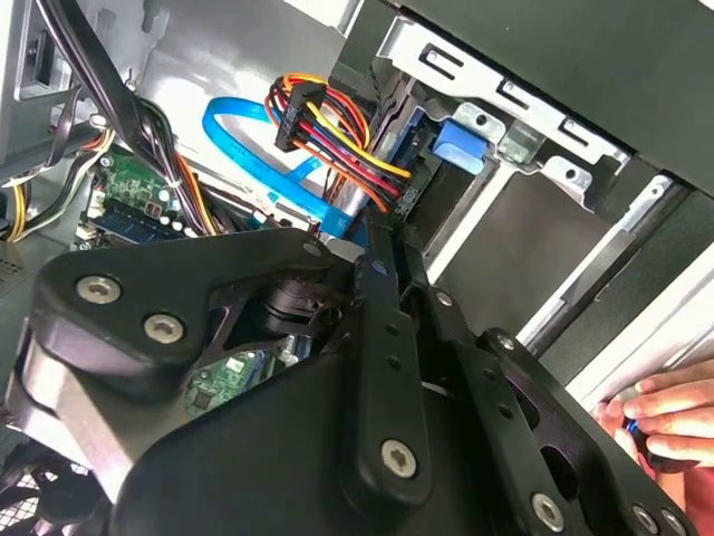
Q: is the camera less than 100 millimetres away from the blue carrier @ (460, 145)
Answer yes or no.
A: no
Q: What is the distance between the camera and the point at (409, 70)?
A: ~124 millimetres
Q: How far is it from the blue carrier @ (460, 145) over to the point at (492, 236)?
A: ~143 millimetres
